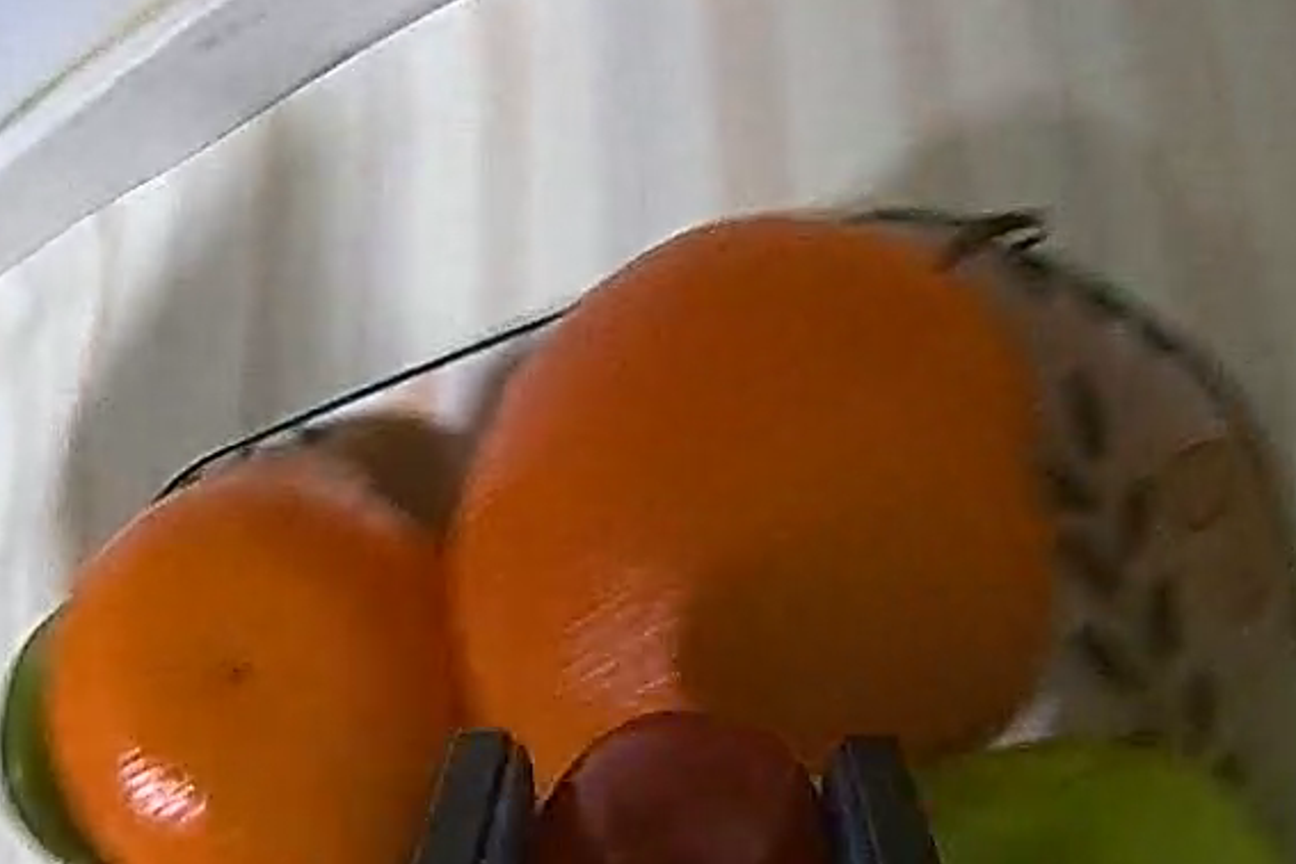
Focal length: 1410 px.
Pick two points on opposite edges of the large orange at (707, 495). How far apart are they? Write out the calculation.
Physical span ≈ 6.8 cm
Edges: (458, 511), (1037, 476)
Span in pixels = √((1037 - 458)² + (511 - 476)²) = 580 px
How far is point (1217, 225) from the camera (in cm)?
20.2
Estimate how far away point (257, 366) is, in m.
0.337
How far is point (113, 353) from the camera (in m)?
0.382
